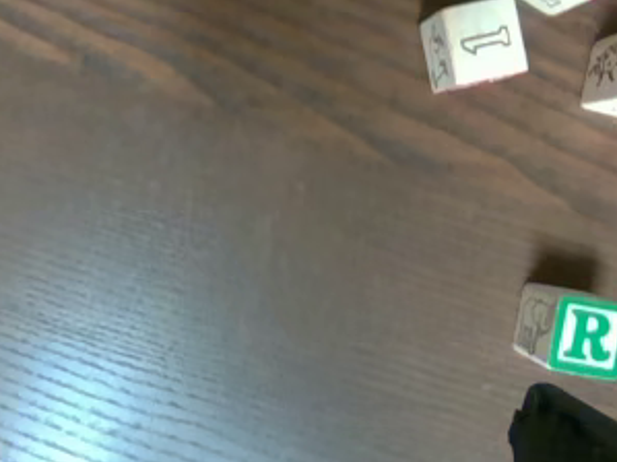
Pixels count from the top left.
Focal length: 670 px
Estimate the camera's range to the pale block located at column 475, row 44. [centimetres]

26.2 cm

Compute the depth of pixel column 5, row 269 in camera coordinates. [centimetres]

27.0 cm

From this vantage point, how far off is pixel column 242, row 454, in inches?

11.5 in

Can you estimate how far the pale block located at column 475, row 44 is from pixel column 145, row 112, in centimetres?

13.4 cm

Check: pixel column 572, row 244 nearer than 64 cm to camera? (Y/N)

Y

